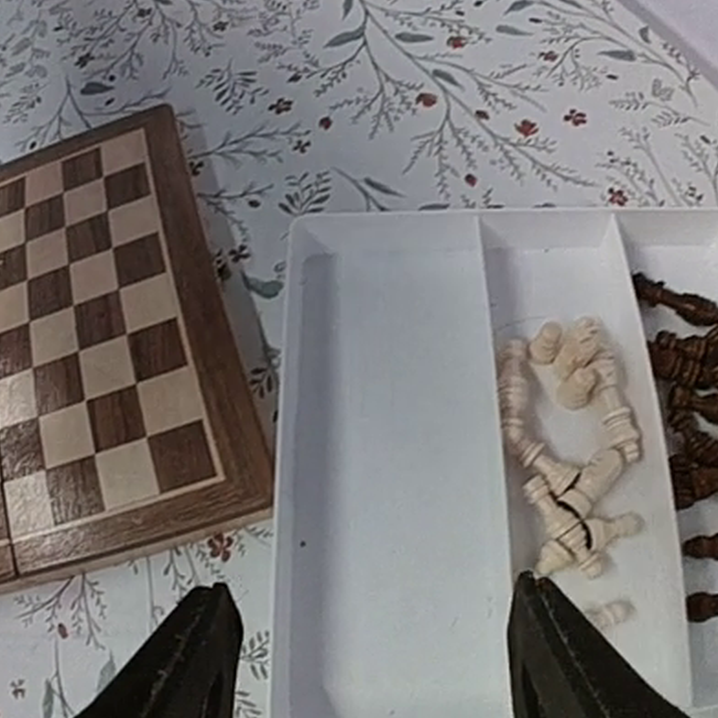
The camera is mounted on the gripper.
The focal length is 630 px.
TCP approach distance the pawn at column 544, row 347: 0.21 m
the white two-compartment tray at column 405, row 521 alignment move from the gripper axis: Right: 0.02 m and down: 0.14 m
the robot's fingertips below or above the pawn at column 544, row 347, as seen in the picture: Below
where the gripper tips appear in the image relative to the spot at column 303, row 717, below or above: Above
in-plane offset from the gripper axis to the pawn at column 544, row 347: Right: 0.10 m and down: 0.08 m
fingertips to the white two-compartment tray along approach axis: 0.15 m
